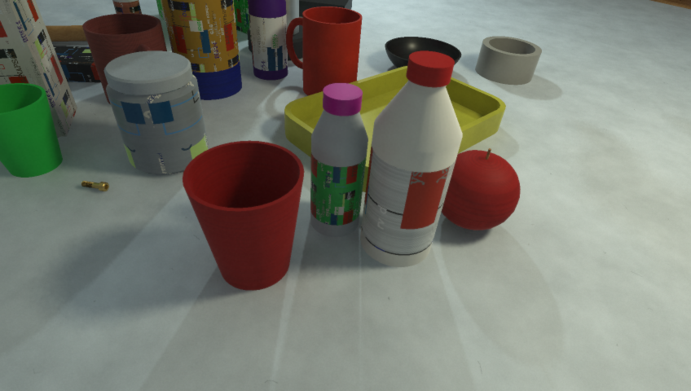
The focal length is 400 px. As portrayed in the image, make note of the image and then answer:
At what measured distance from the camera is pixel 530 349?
0.296 meters

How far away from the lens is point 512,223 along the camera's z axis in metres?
0.403

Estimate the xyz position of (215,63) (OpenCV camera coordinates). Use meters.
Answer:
(-0.172, -0.174, 0.536)

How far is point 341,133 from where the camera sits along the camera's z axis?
0.310m

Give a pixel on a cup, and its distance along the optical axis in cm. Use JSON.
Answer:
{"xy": [27, 131], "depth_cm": 38.1}

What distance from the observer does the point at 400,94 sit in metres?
0.282

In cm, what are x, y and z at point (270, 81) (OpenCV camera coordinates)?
(-11.5, -17.7, 62.5)

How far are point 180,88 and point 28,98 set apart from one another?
16.8 cm

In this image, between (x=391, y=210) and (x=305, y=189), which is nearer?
(x=391, y=210)

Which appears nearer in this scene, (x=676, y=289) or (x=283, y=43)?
(x=676, y=289)

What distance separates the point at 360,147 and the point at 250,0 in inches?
14.50

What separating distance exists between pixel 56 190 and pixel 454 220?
38.6 centimetres

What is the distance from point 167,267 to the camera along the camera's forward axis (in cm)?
33.3

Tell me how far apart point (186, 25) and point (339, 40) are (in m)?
0.191

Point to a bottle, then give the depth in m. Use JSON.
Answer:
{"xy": [411, 164], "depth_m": 0.282}

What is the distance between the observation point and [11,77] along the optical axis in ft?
1.371

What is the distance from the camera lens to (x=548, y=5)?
3.674 ft

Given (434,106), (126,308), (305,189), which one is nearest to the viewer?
(434,106)

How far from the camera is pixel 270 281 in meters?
0.320
